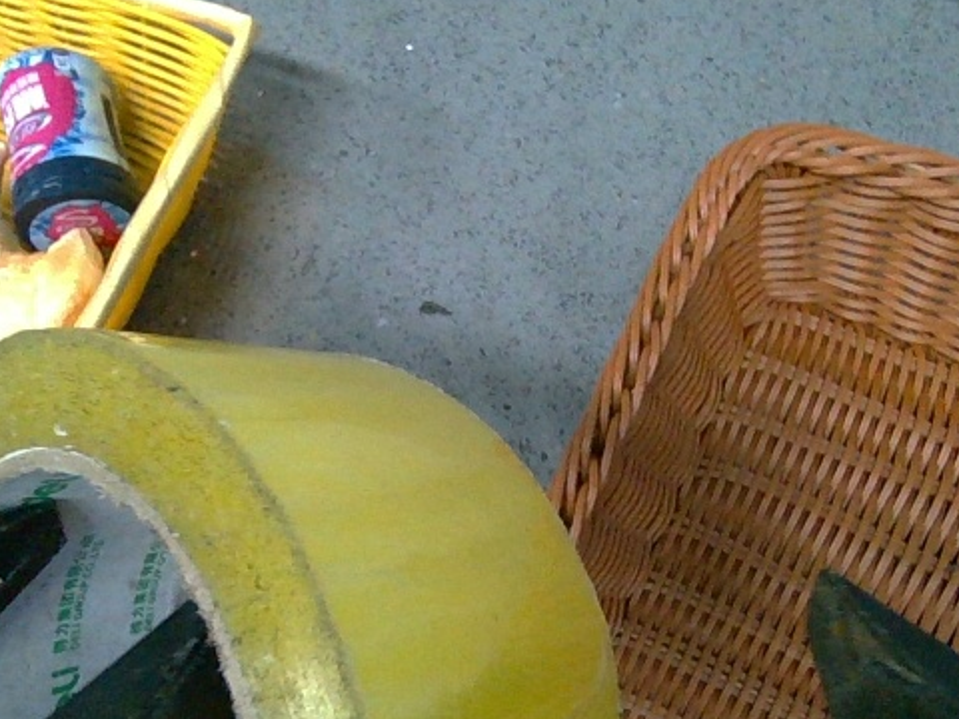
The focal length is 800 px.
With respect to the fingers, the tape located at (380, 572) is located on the left.
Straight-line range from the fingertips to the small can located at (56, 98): 12.3in.
